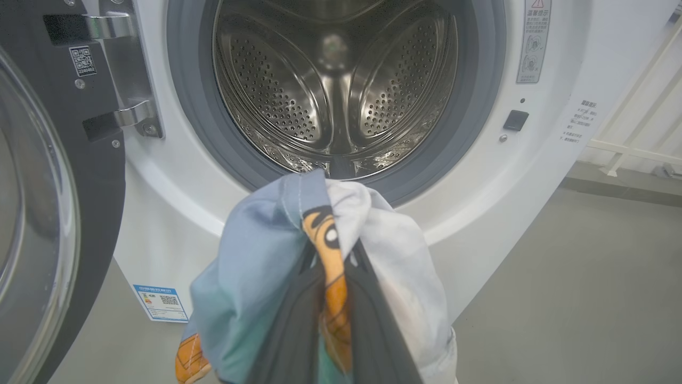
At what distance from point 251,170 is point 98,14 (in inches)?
7.30

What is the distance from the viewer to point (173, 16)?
0.210 meters

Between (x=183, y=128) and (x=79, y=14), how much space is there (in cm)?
11.8

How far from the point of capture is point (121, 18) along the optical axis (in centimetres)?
19.3

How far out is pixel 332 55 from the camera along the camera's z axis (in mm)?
524

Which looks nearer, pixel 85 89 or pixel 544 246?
pixel 85 89

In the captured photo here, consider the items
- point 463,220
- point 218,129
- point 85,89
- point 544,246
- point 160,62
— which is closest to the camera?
point 85,89

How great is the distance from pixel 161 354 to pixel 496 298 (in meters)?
0.722

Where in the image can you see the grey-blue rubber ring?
(479,106)

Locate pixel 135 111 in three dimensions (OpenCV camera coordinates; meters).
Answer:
(-0.186, -0.069, 0.231)

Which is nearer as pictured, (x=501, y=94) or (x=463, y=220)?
(x=501, y=94)

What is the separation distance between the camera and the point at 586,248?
0.865 m

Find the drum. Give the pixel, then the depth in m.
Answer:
[330,79], 0.550 m

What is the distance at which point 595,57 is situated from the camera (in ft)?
0.789

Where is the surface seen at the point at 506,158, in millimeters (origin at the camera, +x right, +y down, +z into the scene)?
(200, -35, 317)

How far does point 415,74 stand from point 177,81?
44.3 centimetres

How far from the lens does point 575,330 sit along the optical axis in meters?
0.596

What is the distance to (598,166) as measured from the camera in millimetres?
1343

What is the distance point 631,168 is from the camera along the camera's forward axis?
1.324m
